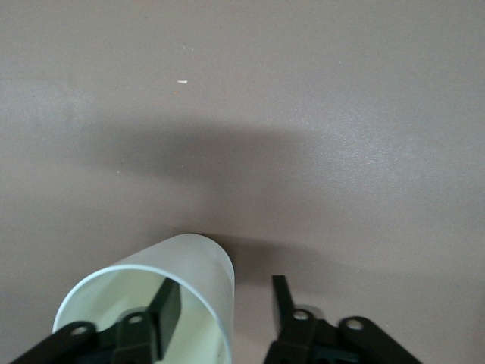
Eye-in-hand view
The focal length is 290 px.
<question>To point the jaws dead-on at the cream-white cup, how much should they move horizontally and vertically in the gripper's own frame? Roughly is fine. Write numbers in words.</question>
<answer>One centimetre left, then three centimetres up</answer>
